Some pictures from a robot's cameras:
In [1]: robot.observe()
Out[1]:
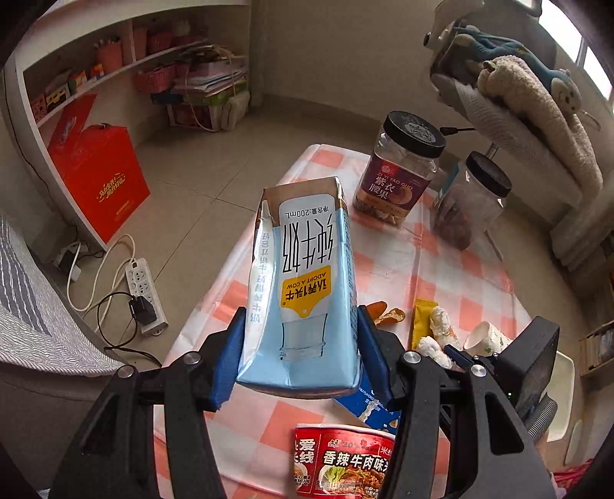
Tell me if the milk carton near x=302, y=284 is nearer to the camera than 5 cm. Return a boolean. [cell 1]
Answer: false
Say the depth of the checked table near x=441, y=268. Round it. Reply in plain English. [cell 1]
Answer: 35 cm, roughly.
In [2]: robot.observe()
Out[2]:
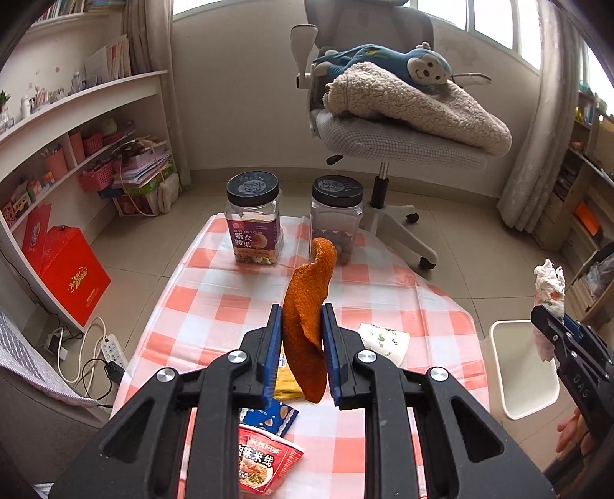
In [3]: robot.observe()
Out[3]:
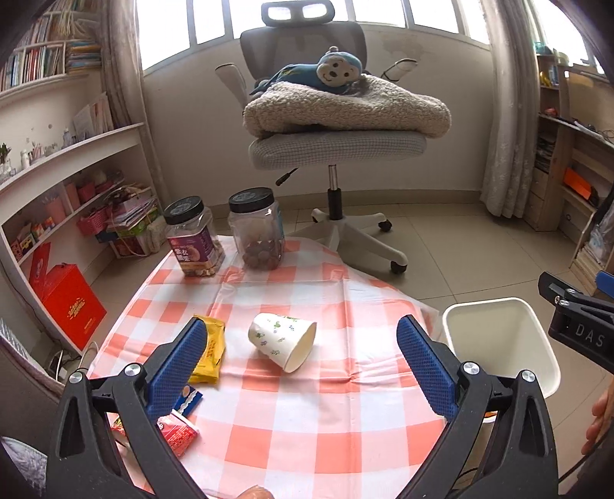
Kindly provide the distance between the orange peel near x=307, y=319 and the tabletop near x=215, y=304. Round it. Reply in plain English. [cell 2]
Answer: About 36 cm, straight-line.
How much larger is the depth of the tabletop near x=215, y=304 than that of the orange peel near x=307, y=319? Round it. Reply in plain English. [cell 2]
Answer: 31 cm more distance.
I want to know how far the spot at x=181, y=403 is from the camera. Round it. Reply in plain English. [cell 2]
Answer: Approximately 6 cm.
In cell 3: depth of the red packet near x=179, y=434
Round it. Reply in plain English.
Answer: Roughly 20 cm from the viewpoint.
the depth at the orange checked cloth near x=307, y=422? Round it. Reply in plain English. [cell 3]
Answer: The depth is 25 cm.
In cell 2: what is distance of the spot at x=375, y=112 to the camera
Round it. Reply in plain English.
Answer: I'd estimate 43 cm.
